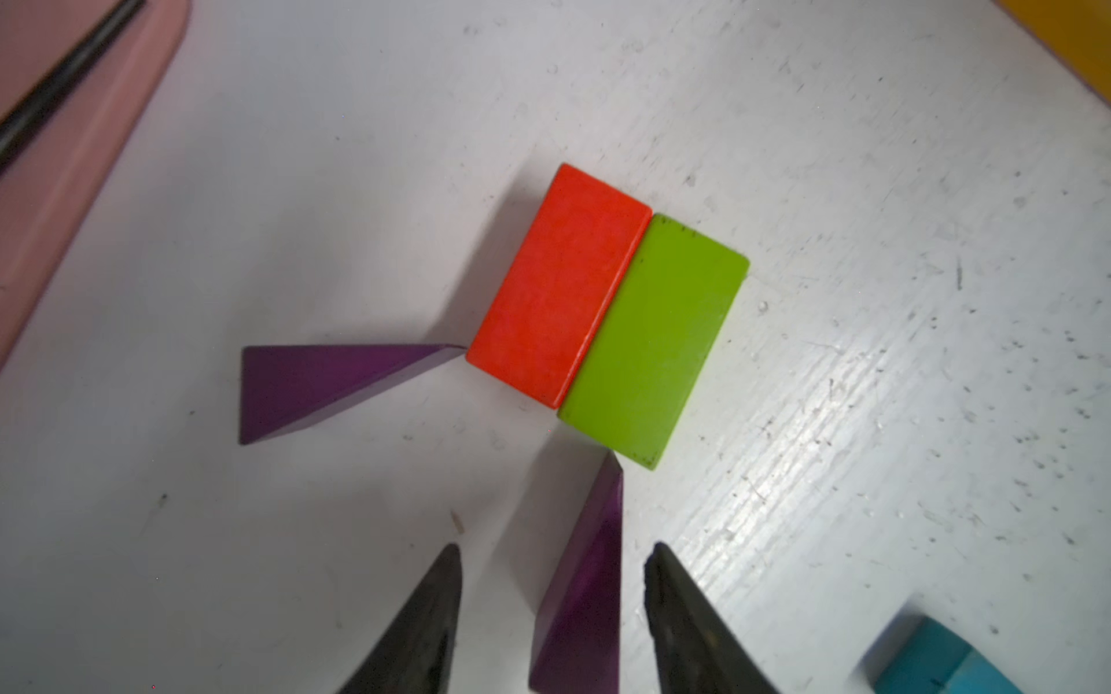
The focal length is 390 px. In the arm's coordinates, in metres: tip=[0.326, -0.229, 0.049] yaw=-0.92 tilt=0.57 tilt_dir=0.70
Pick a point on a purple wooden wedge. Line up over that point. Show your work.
Purple wooden wedge: pixel (302, 381)
Going straight down, the gripper lands at: (556, 509)
Gap right in the picture ≈ -0.070 m
Gap up in the picture ≈ 0.041 m
Picture right, in the arm's axes = (cos(yaw), sin(yaw)) = (cos(-0.92), sin(-0.92)) = (0.606, -0.796)
Picture up, in the arm's axes = (-sin(yaw), cos(yaw)) = (0.796, 0.606)
Move = gap right × picture right + gap up × picture up = -0.070 × (0.606, -0.796) + 0.041 × (0.796, 0.606) = (-0.010, 0.081) m
Goal = tip + move = (0.326, -0.229) + (-0.010, 0.081) = (0.316, -0.148) m
Length of the move = √((-0.010)² + 0.081²) = 0.082 m
Lined up to begin with (within 0.02 m)? 0.082 ≥ 0.02, so no
